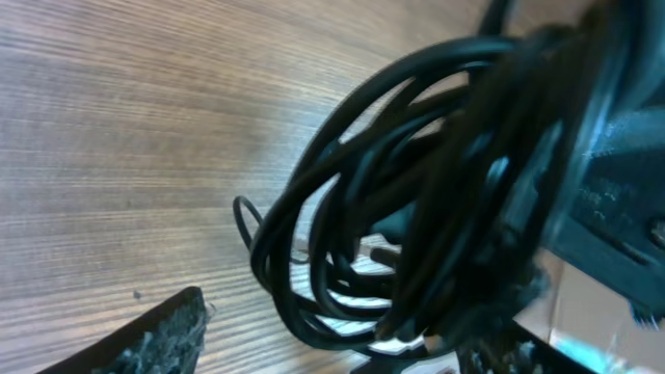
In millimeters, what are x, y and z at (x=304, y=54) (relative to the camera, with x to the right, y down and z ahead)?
(-21, -100, 251)

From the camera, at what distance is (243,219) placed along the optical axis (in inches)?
9.69

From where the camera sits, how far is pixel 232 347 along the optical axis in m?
0.260

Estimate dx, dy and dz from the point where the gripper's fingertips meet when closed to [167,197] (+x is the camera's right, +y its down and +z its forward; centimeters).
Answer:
(-10.4, -2.7, 11.7)

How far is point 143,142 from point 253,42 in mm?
96

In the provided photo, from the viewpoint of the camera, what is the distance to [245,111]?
233 mm

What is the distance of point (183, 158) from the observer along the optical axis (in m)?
0.214

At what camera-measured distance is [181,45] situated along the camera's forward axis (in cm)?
20.1

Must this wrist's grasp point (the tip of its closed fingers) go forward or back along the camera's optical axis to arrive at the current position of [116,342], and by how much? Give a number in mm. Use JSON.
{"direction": "back", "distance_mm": 33}

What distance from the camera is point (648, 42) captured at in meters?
0.063

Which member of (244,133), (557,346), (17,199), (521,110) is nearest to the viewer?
(521,110)

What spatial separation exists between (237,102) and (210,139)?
31 millimetres

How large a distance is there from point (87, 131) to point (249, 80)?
100 mm

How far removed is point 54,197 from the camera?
0.178 metres

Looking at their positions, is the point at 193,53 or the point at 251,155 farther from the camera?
the point at 251,155

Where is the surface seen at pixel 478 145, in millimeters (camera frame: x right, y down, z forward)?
(32, -9, 73)

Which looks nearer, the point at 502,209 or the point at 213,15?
the point at 502,209

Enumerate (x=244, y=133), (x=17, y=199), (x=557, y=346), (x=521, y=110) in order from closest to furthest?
(x=521, y=110) → (x=17, y=199) → (x=244, y=133) → (x=557, y=346)

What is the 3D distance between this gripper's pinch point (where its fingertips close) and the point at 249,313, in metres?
0.192

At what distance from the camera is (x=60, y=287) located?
187 millimetres

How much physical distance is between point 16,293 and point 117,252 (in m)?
0.048

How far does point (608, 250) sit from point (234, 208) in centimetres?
20.9

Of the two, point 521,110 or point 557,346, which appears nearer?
point 521,110

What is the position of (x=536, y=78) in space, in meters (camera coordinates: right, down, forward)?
(0.043, -0.023, 0.071)

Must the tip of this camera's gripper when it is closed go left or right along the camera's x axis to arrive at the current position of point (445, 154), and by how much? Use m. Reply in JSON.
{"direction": "right", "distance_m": 0.026}

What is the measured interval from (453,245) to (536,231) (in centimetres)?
1.8

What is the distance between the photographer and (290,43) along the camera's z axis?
243mm
